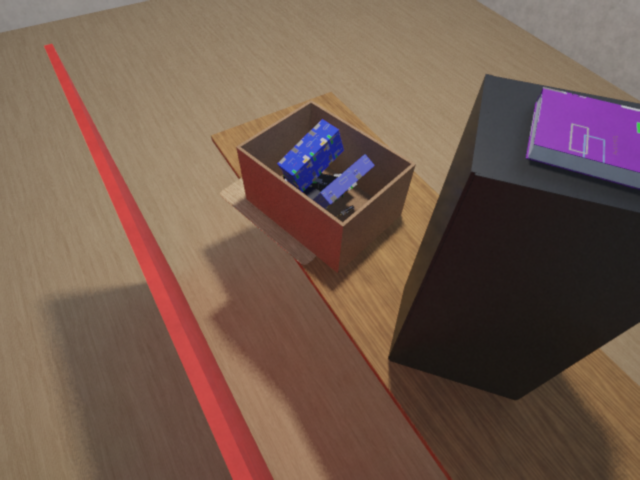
[INFO] measured depth of the point at (339, 162): 1.35 meters
[INFO] measured depth of the box seen at (311, 155): 1.07 meters
[INFO] measured depth of the point at (539, 185): 0.48 meters
[INFO] measured depth of the point at (355, 319): 1.09 meters
